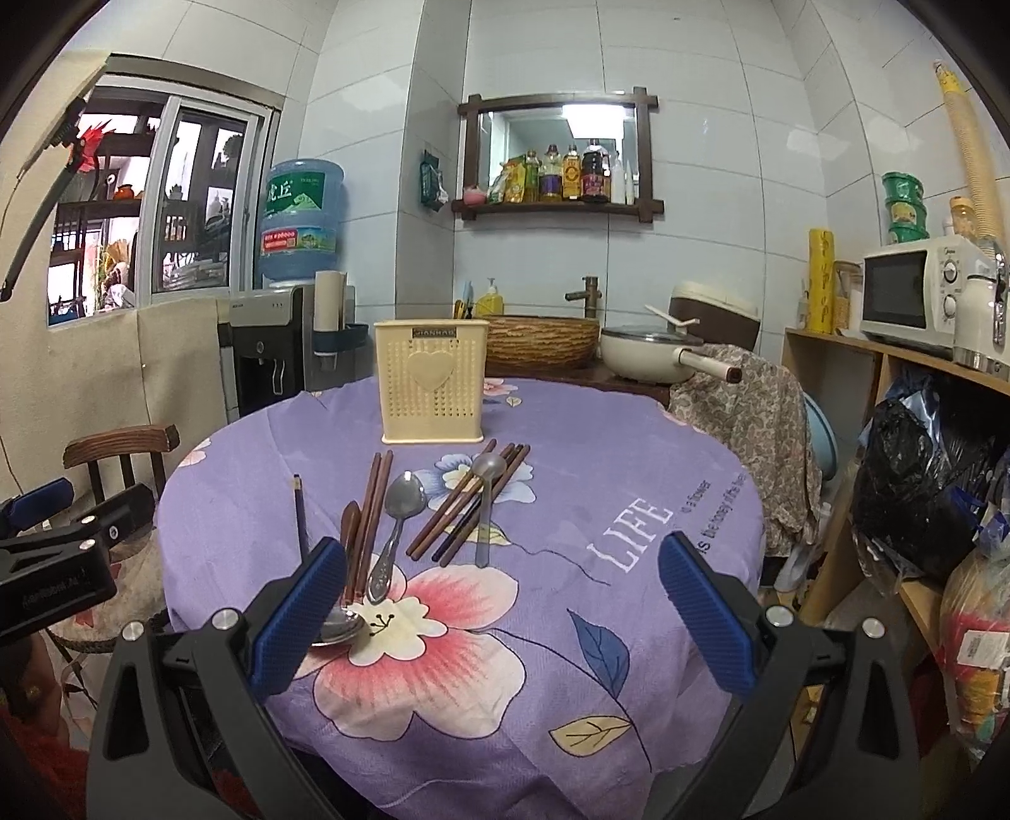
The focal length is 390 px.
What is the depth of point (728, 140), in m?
0.95
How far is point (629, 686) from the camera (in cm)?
16.5
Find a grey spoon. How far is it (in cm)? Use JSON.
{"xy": [404, 496], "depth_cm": 33.3}
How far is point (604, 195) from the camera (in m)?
1.07
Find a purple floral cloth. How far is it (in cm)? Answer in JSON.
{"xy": [534, 684], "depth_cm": 16.3}
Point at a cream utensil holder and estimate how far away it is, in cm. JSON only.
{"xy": [429, 360], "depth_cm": 45.4}
